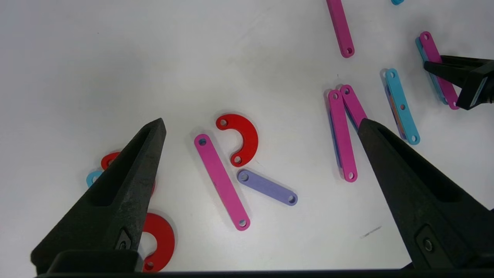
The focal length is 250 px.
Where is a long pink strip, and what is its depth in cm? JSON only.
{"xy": [335, 97], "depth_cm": 34.8}
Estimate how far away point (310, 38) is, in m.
0.351
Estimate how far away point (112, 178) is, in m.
0.086
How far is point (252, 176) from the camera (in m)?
0.320
